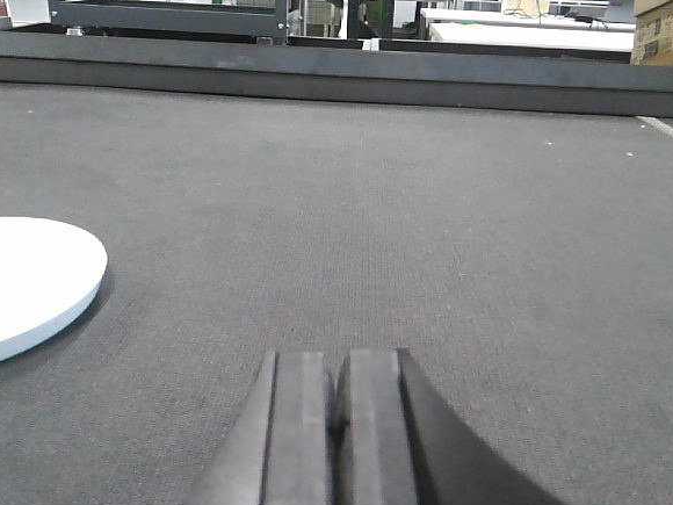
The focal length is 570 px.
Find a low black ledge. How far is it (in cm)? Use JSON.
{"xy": [194, 66], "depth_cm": 92.2}
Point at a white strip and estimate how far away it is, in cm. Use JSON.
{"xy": [663, 127], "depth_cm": 91.0}
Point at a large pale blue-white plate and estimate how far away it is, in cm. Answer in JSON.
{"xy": [19, 310], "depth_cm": 35.7}
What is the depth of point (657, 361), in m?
0.358
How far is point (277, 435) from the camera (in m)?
0.088
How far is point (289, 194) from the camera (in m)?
0.586
